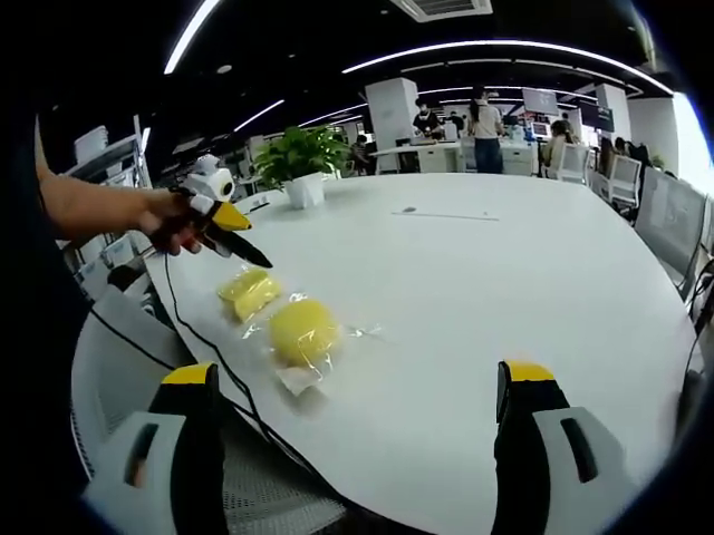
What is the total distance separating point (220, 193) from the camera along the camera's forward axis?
0.300 m

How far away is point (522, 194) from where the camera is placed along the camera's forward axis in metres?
0.606

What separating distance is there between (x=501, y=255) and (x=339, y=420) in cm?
35.1

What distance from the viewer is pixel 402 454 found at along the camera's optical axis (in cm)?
14.2

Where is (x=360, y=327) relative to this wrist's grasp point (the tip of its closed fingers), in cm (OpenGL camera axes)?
(-0.8, -2.5, -16.0)

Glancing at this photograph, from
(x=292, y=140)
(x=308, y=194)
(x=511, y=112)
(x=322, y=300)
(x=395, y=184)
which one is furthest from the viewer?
(x=511, y=112)

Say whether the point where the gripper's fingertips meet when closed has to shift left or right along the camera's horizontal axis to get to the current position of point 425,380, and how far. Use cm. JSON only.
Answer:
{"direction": "right", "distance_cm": 5.4}

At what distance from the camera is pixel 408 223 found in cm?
55.1

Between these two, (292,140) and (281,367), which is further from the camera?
(292,140)

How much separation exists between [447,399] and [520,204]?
0.597m

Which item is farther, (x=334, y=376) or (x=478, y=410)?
(x=334, y=376)

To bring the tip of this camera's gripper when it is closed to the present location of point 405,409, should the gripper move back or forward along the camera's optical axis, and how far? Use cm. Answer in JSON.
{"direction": "forward", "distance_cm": 5.3}

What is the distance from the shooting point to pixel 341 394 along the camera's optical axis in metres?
0.208

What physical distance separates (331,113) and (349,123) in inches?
22.37

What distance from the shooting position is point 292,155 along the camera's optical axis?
736 mm

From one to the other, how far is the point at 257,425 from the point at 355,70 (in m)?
5.138

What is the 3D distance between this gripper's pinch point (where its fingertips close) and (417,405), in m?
0.101

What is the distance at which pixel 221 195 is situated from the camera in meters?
0.305

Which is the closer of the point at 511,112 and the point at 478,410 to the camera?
the point at 478,410

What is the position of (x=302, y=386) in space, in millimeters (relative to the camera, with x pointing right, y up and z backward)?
(-57, -125, -212)

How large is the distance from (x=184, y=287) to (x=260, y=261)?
39.9 centimetres

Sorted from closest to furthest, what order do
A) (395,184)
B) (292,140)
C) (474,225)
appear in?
(474,225)
(292,140)
(395,184)

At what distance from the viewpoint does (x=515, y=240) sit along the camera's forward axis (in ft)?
1.254

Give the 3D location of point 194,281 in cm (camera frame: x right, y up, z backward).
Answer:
(-44.8, -4.9, -52.9)

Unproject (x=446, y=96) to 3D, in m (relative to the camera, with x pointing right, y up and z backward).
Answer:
(2.532, 4.805, -5.145)

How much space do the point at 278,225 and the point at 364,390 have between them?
26.68 inches

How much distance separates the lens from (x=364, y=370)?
0.230 meters
